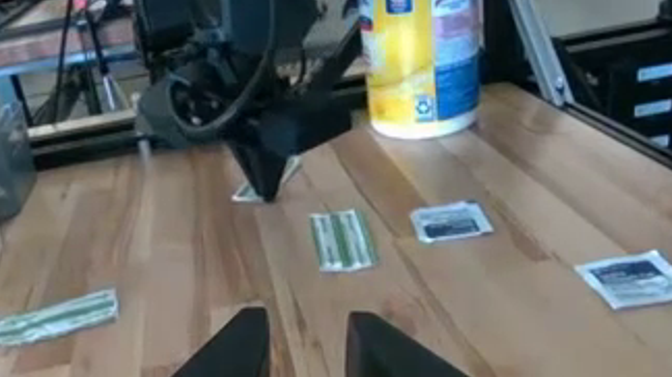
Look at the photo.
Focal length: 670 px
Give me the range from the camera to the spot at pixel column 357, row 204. 21.5 in.
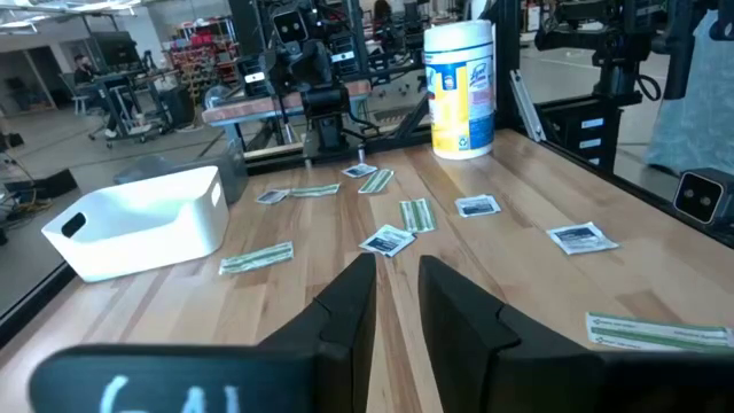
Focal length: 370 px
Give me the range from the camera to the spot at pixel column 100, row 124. 191.5 in.
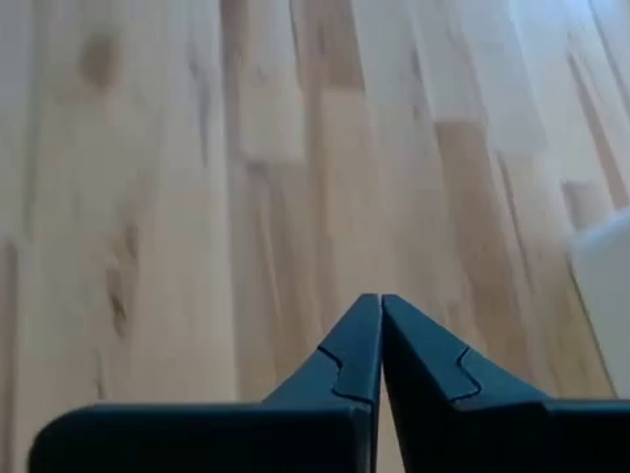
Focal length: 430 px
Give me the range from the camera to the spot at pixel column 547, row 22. 13.2 in.
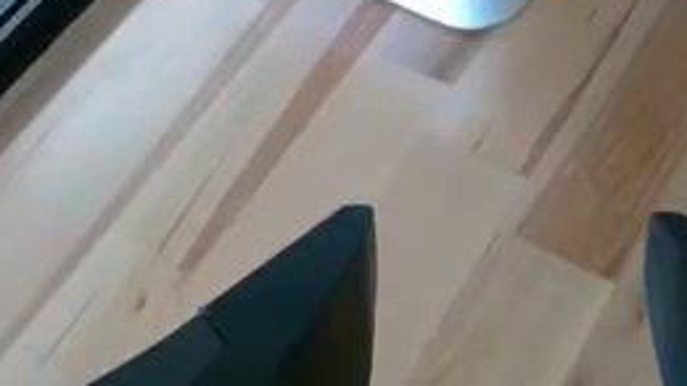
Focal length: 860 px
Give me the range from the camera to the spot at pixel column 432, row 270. 11.5 in.
